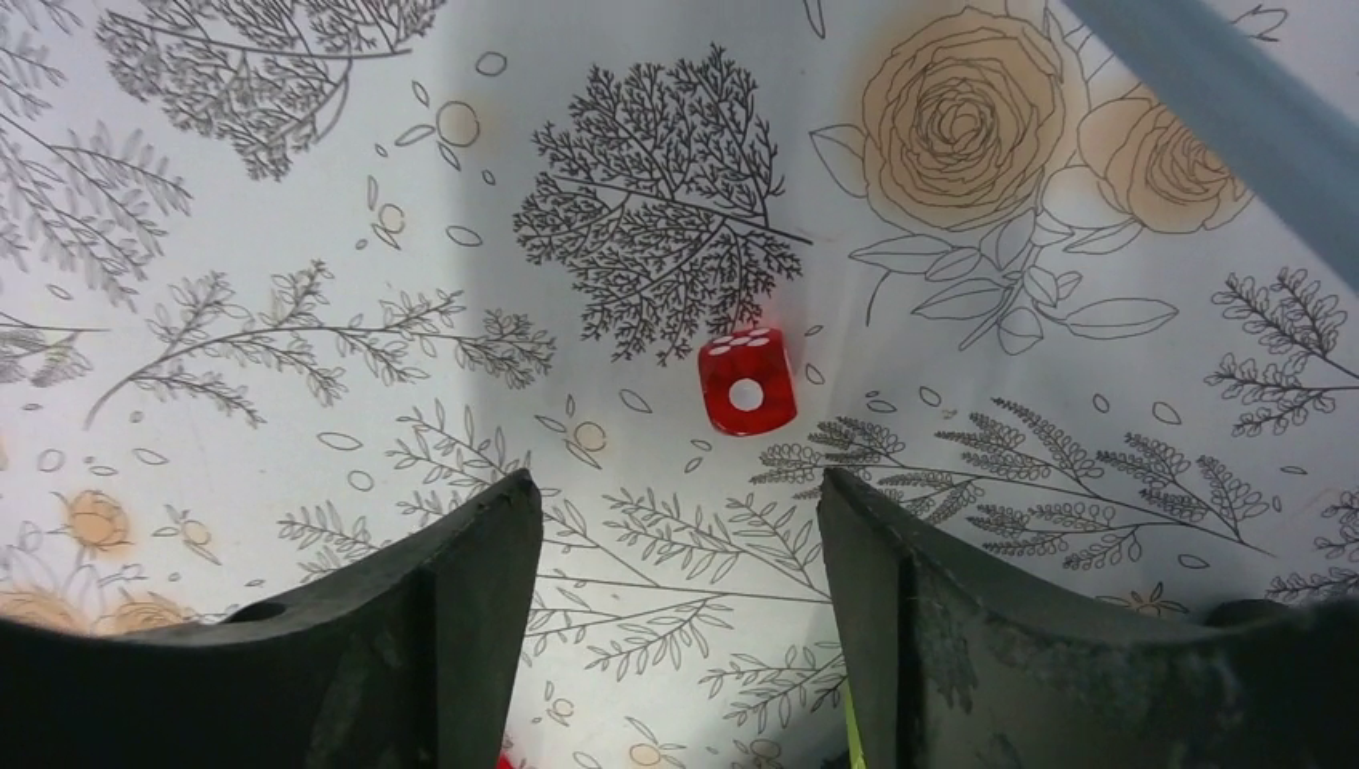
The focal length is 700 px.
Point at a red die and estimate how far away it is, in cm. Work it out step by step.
Pixel: (742, 359)
Edges: (702, 392), (790, 374)
Apparent size = √((790 - 702)² + (392 - 374)²) = 90 px
True size ≈ 1.7 cm
Distance = focal length × true size / apparent size = 700 × 1.7 / 90 = 13.2 cm
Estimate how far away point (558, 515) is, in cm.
17.0
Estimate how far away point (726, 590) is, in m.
0.171
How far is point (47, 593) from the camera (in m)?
0.203
